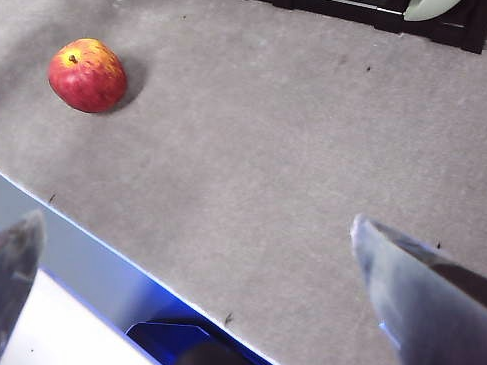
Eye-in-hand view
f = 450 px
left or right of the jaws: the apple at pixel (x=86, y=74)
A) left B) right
A)

